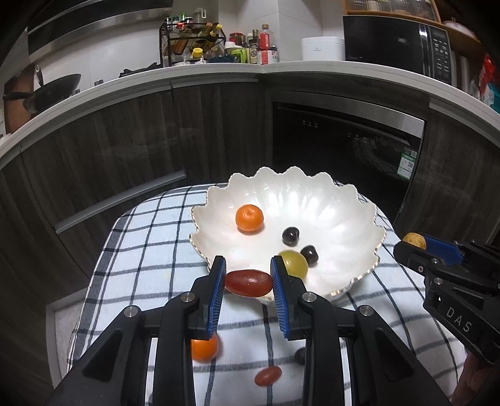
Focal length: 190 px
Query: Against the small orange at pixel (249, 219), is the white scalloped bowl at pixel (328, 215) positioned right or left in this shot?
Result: Right.
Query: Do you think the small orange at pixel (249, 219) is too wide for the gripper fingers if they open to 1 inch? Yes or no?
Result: Yes.
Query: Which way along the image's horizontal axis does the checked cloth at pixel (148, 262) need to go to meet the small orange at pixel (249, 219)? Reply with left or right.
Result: Right.
